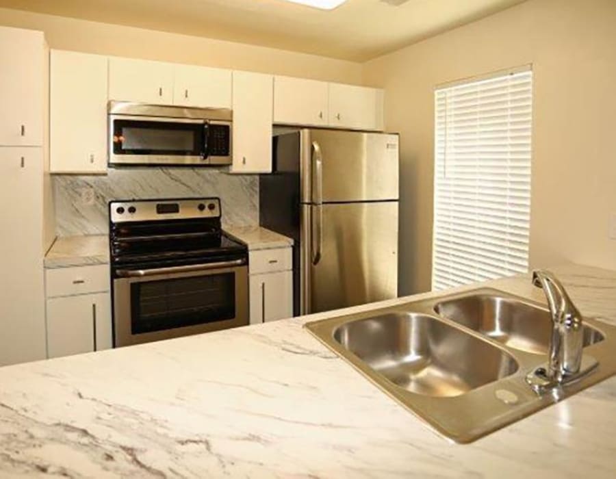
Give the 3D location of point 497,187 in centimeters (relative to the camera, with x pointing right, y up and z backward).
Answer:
(117, 32, -284)

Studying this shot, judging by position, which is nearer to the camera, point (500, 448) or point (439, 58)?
point (500, 448)

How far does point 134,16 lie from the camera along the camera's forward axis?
2.87m

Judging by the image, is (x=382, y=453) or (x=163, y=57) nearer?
(x=382, y=453)

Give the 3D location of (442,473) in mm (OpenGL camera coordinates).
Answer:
(206, -359, -702)

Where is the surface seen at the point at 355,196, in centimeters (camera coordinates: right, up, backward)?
(31, 28, -298)

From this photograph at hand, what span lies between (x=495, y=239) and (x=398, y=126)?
122 cm

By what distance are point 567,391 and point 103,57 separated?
2836mm

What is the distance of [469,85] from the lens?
2.96 m

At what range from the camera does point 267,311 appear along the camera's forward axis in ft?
9.70

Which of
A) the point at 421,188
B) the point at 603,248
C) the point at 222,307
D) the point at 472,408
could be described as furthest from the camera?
the point at 421,188

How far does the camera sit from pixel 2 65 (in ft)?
7.39

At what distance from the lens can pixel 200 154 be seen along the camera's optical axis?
9.68 ft

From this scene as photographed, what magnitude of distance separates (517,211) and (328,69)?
198 centimetres

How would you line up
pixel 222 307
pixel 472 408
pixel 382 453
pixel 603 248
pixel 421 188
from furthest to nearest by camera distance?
pixel 421 188 > pixel 222 307 > pixel 603 248 > pixel 472 408 > pixel 382 453

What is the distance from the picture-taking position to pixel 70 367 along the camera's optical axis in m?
1.08

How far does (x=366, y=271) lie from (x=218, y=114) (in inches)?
56.0

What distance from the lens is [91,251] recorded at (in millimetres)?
2580

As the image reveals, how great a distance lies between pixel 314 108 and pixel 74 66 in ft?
5.15

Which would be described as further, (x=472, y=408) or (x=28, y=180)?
(x=28, y=180)

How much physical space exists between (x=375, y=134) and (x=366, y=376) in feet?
7.33

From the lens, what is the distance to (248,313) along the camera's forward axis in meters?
2.87

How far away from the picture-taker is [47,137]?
255 cm
